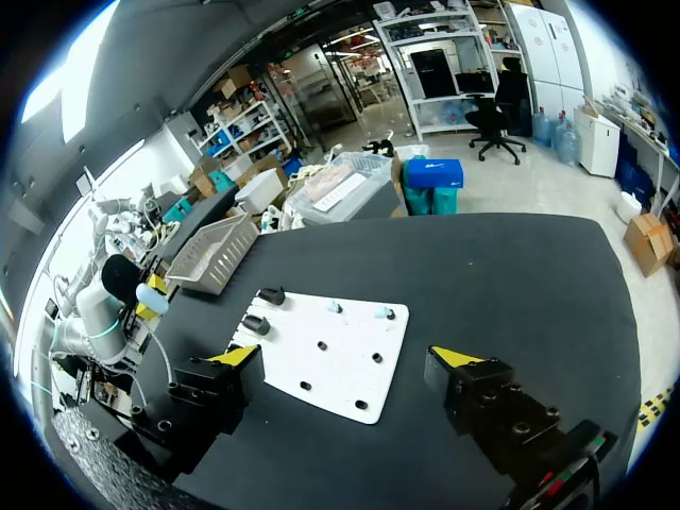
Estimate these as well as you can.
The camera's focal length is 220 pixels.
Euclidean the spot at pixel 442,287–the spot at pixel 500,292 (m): 0.08
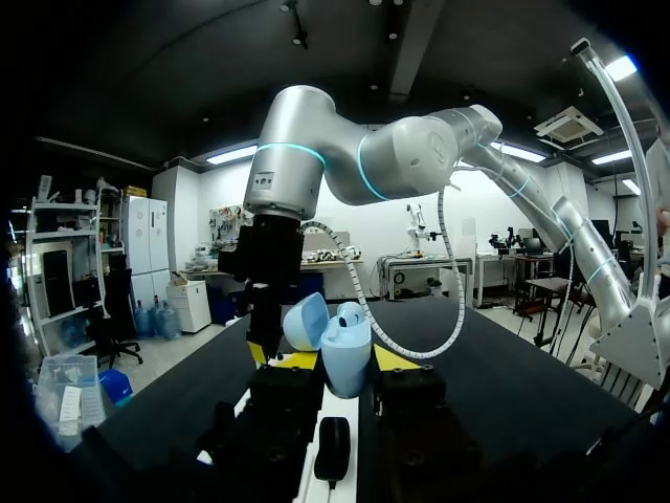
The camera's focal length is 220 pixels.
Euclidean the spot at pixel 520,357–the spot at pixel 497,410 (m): 0.15
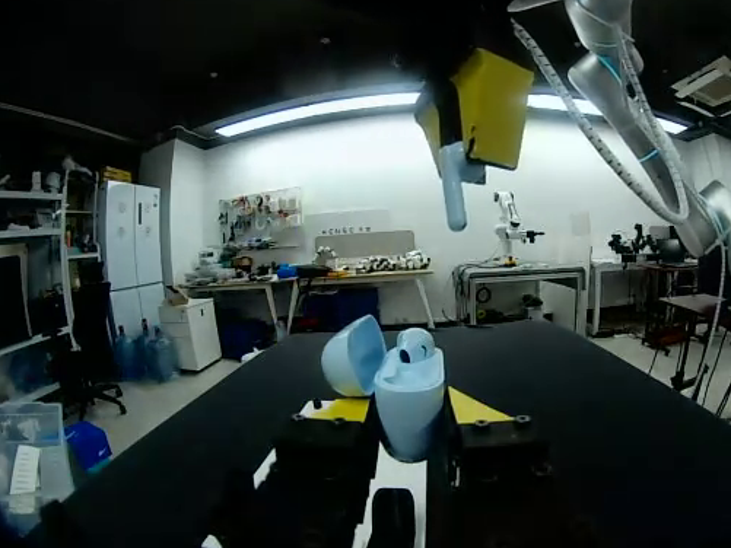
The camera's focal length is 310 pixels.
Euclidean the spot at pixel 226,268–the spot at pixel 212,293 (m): 0.40
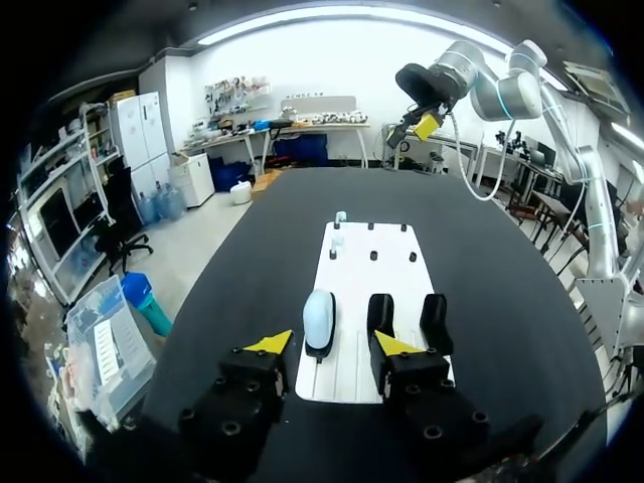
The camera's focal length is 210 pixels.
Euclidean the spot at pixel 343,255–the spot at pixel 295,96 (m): 3.05
